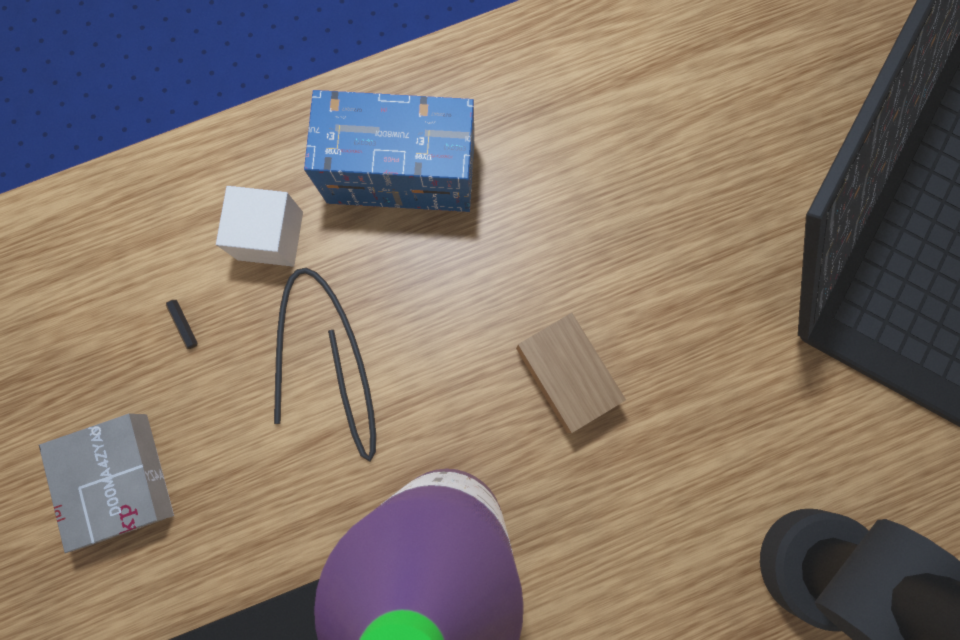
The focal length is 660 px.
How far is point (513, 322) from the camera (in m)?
0.53
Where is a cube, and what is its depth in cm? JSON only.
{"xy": [260, 226], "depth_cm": 49.8}
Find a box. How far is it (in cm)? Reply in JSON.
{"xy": [105, 481], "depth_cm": 48.5}
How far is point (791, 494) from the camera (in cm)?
51.2
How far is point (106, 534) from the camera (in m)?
0.48
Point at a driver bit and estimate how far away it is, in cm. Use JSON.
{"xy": [181, 324], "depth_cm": 52.4}
